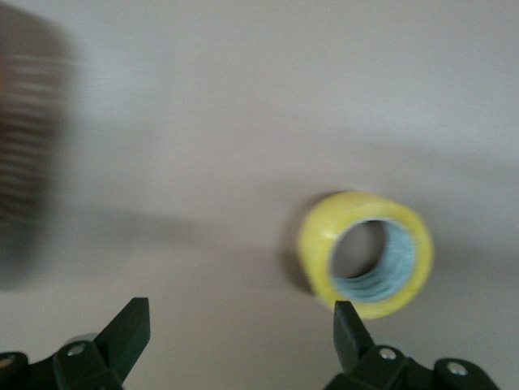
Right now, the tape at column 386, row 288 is 176 mm from the gripper tips.
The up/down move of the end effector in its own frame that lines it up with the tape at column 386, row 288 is 31 mm down.
